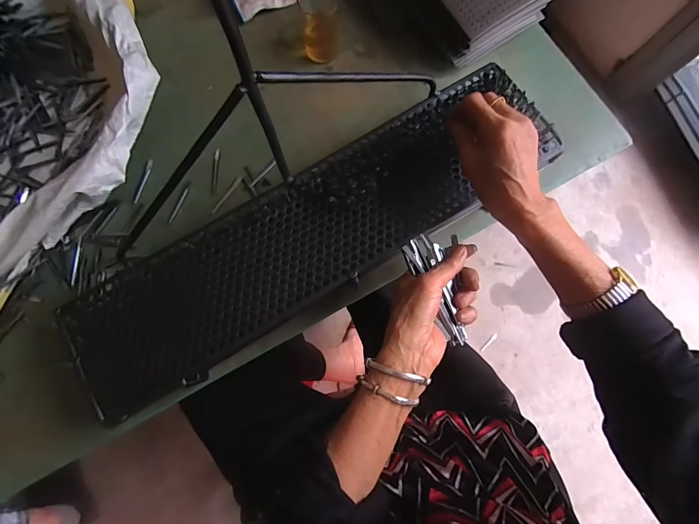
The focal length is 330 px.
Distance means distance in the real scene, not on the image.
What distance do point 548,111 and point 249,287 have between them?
0.501 metres

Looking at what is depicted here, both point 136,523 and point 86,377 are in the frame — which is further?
point 136,523

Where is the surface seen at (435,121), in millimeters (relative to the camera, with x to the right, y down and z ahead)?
(103, -167, 393)

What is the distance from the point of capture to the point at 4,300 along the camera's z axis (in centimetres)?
43.1

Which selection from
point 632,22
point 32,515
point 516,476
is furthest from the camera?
point 632,22

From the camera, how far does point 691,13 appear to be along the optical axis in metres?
0.921

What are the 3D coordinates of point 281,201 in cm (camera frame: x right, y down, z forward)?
(-8.0, -7.2, 39.3)

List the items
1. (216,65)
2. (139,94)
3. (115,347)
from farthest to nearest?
(216,65) → (139,94) → (115,347)

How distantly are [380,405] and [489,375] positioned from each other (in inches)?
9.42

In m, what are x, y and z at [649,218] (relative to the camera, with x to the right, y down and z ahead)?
(0.997, -0.145, 1.100)

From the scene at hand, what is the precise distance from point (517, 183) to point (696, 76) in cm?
127.2

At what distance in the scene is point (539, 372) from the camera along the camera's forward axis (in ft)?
3.226

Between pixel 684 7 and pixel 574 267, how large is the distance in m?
1.201

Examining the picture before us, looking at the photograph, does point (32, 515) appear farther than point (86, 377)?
Yes

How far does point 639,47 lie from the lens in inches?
41.45

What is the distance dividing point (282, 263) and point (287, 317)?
61mm

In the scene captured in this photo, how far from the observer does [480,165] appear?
32.5cm

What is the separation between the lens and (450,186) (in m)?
0.385

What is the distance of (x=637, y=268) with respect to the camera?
1071mm

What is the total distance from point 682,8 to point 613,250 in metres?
0.697

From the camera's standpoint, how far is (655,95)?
108.3 centimetres

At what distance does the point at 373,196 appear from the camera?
383 mm

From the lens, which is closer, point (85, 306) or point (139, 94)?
point (85, 306)
